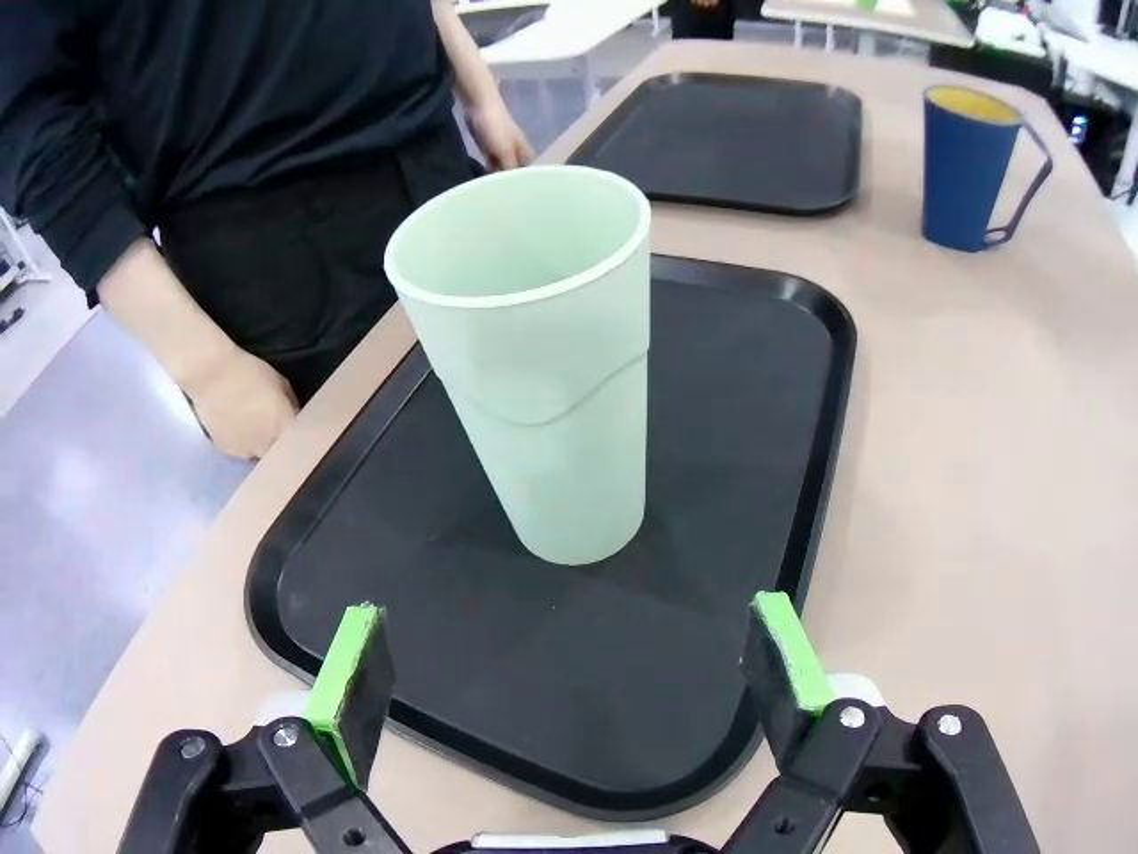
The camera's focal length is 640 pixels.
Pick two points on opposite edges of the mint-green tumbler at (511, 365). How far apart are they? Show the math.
True span ≈ 7.4 cm
Edge pixels: (432, 365), (646, 365)
Span in the image = 646 - 432 = 214 px
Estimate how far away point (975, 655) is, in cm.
23.5
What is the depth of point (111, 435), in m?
1.919
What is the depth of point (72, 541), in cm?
160.8
